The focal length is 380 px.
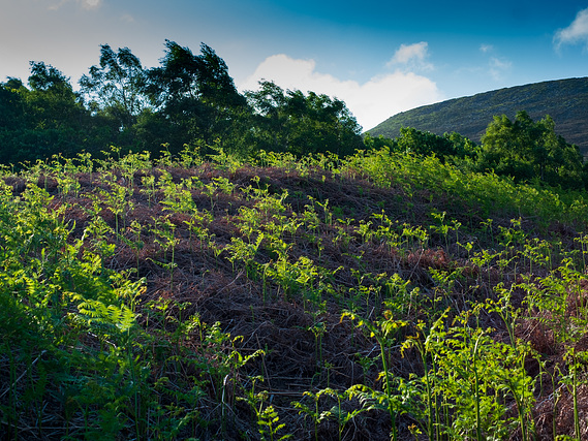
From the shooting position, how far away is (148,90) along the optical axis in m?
23.9

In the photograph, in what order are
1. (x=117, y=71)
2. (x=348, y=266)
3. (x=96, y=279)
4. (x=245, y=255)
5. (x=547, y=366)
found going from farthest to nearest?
(x=117, y=71)
(x=348, y=266)
(x=245, y=255)
(x=547, y=366)
(x=96, y=279)

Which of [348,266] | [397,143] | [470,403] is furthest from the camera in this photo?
[397,143]

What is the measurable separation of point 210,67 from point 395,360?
25.6 meters

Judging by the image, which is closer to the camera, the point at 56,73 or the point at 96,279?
the point at 96,279

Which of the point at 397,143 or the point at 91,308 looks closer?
the point at 91,308

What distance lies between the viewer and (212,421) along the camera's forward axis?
2024 mm

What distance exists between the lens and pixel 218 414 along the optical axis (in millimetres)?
2204

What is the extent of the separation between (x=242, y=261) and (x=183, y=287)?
3.12ft

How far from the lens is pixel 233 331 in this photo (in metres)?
2.97

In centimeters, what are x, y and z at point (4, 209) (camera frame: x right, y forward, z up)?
(-280, 372, 11)

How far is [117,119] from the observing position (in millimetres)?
27467

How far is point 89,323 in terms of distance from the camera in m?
1.68

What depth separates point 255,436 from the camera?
82.7 inches

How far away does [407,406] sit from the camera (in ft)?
5.53

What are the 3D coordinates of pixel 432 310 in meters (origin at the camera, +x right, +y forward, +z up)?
(1.29, 3.45, -0.84)

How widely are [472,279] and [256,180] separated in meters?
4.23

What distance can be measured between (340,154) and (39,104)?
811 inches

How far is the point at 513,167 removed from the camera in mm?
19232

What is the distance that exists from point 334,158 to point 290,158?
113cm

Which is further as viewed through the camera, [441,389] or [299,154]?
[299,154]

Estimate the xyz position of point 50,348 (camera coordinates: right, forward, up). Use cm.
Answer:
(-106, 166, -56)

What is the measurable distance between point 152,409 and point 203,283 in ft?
4.86
